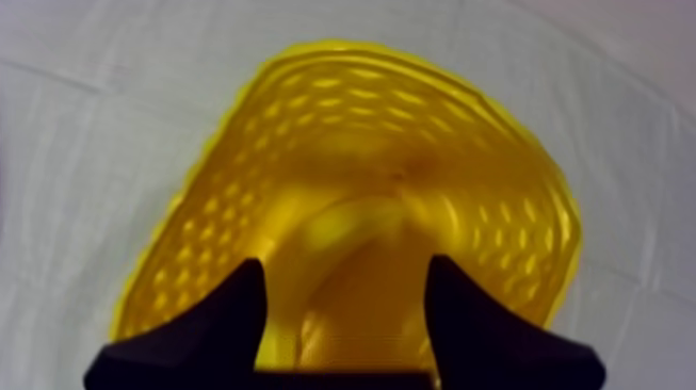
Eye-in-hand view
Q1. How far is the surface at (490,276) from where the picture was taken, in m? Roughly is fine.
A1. The distance between the lens and the surface at (490,276) is 0.24 m.

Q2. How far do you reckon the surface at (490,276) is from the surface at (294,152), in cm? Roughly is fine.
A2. The actual distance between the surface at (490,276) and the surface at (294,152) is close to 14 cm.

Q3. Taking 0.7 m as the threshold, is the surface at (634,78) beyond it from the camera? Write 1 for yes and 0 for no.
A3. 0

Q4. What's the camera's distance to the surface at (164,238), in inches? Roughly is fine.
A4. In this image, the depth of the surface at (164,238) is roughly 7 in.

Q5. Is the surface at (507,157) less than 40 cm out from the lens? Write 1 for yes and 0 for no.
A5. 1

